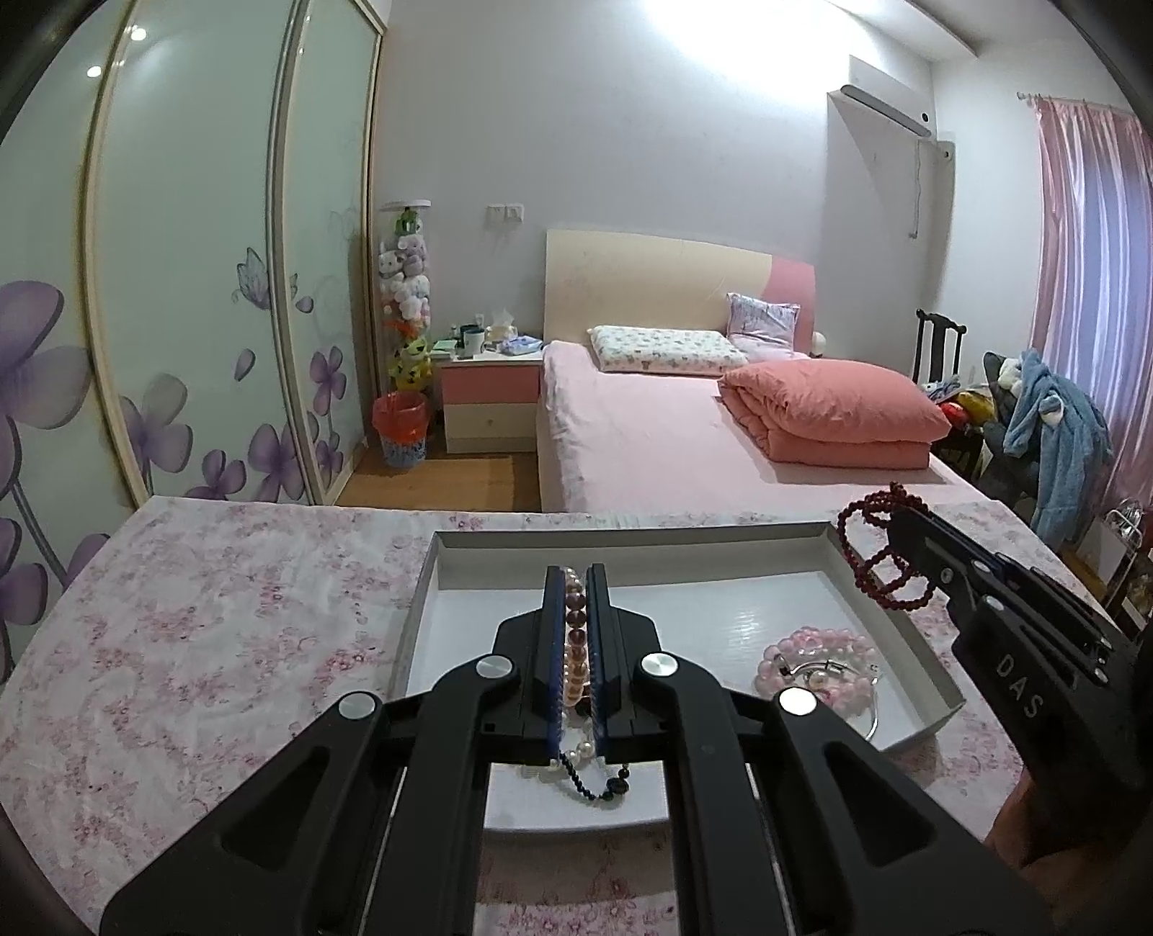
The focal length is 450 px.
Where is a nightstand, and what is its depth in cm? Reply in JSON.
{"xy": [490, 391], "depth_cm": 191.0}
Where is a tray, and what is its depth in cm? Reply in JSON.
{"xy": [722, 592], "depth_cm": 30.9}
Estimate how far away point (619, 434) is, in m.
1.276
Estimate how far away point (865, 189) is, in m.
1.857
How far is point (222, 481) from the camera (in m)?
0.919
